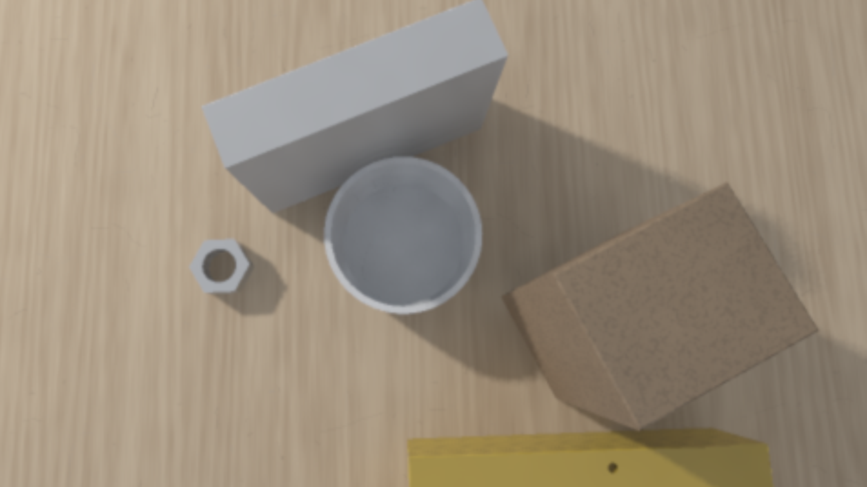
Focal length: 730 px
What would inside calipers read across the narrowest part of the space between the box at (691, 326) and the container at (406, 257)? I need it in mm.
About 20 mm

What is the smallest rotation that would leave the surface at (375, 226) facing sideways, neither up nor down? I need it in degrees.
About 90 degrees

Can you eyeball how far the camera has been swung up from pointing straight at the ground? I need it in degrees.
About 8 degrees

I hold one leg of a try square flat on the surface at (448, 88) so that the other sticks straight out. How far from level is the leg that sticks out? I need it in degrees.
About 1 degree

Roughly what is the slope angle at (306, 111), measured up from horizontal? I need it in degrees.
About 0 degrees

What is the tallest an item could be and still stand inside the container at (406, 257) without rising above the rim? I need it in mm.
About 34 mm

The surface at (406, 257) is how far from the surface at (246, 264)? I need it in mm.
About 79 mm

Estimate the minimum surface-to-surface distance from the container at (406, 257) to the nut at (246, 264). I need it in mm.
About 41 mm

